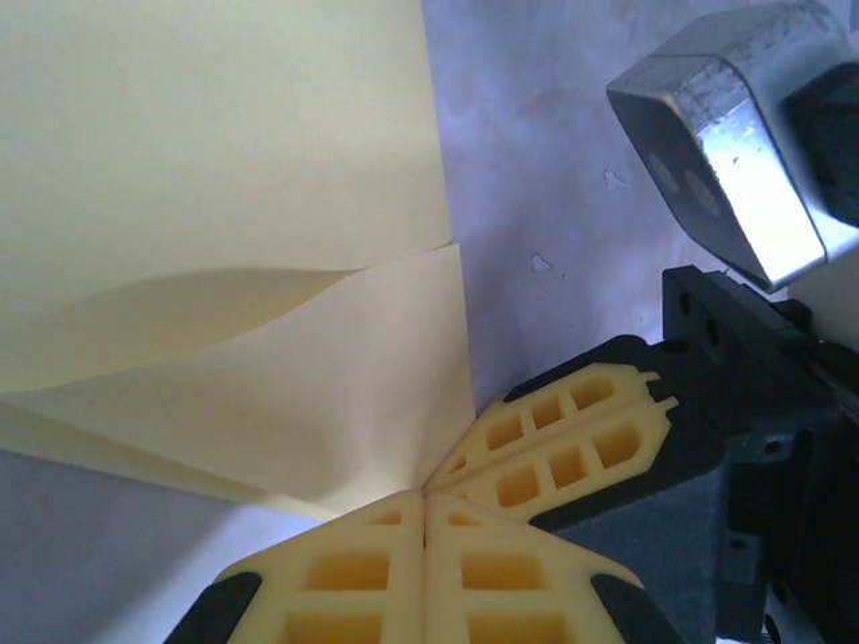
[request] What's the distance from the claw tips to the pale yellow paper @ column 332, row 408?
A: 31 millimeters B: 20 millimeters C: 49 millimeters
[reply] A
